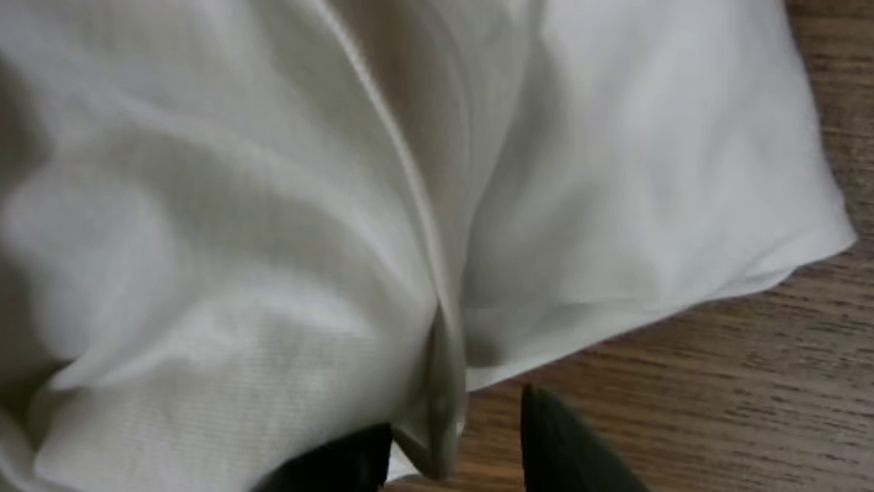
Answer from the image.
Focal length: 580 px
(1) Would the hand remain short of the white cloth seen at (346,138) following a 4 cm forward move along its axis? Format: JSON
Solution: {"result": false}
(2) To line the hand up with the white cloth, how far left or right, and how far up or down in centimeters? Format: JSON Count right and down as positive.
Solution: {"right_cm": -1.8, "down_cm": -4.1}
